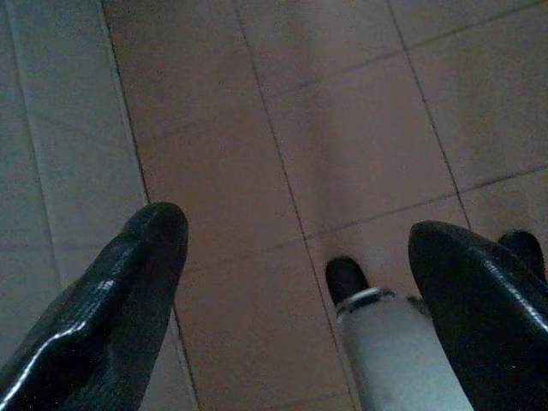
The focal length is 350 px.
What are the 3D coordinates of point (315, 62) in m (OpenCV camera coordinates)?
(0.078, -0.291, 0.698)

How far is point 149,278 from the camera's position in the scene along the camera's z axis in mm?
71

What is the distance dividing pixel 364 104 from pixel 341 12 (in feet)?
0.650

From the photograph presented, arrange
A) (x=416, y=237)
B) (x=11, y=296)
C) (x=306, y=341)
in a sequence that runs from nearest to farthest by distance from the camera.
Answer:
1. (x=416, y=237)
2. (x=11, y=296)
3. (x=306, y=341)

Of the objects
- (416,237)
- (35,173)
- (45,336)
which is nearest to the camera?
(45,336)

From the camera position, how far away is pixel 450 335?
0.263ft

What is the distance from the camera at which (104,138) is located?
0.634 m

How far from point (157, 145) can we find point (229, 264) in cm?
30.2

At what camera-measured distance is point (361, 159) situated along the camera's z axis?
0.667 m

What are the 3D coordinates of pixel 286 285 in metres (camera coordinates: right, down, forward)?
(0.018, 0.154, 0.681)

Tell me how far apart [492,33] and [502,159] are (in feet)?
0.780

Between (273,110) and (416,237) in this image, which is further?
(273,110)

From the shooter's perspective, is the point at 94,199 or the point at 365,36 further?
the point at 365,36

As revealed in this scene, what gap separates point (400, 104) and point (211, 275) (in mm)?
505

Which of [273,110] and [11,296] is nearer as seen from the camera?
[11,296]

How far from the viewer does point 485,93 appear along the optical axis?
633mm

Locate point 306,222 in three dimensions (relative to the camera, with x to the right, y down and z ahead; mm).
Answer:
(57, 30, 680)

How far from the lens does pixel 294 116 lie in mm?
698

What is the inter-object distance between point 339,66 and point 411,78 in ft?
0.459

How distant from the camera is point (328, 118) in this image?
685 millimetres

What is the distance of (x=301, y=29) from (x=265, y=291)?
53.8 centimetres

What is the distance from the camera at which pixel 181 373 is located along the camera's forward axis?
0.684m

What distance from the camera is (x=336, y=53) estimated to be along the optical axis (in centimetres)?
69.1
